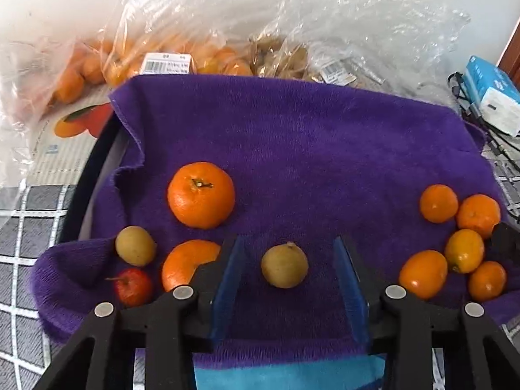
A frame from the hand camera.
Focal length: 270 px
width of the small brown fruit near 284,265? Roughly is fine.
My estimate is 0.03 meters.

Compare the purple towel near 293,138 with the small brown fruit near 284,265: which one is closer to the camera?
The small brown fruit, I think.

The small red fruit near 132,285 — depth? Roughly is fine.
0.12 meters, roughly.

Can you measure the small red fruit near 132,285 to the small brown fruit near 284,265? Roughly is fine.
roughly 0.09 meters

